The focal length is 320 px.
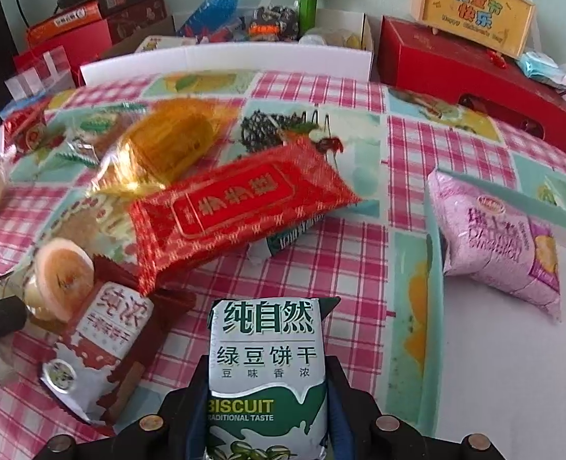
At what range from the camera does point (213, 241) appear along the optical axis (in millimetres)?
142

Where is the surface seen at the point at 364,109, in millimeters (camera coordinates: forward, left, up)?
(267, -74, 112)

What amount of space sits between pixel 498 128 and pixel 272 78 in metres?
0.240

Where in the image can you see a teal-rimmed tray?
(433, 279)

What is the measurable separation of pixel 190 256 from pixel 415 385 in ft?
0.406

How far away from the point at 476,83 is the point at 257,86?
29.6 centimetres

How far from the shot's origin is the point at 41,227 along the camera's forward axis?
0.196 meters

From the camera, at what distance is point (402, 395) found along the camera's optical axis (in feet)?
0.416

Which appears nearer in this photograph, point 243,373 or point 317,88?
point 243,373

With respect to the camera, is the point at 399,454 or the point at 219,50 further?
the point at 219,50

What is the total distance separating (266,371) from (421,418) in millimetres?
79

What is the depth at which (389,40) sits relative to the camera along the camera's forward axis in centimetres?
41.9

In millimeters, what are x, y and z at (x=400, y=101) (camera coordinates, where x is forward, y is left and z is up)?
(277, -114, 130)

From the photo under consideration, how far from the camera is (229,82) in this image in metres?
0.301

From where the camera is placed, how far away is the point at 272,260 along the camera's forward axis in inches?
7.01

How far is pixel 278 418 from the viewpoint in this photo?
3.30 inches

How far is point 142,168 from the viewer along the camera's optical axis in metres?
0.180

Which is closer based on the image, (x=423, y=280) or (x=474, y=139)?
(x=423, y=280)
